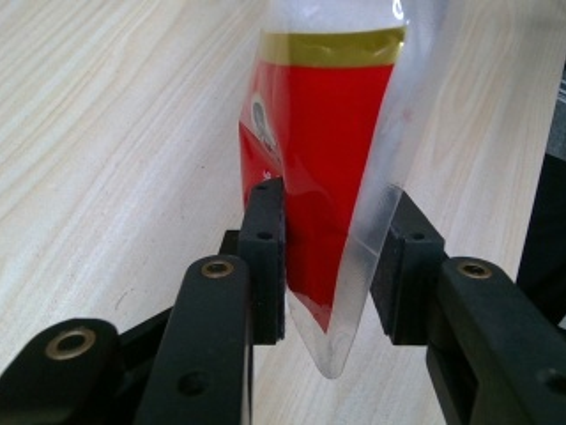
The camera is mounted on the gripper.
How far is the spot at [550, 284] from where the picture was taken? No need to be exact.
About 275 mm.
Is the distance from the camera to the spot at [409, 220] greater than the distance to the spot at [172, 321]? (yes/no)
Yes.
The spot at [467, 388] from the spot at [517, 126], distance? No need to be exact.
About 238 mm.
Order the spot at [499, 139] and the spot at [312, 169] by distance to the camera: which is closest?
The spot at [312, 169].
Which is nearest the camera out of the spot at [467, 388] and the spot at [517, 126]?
The spot at [467, 388].
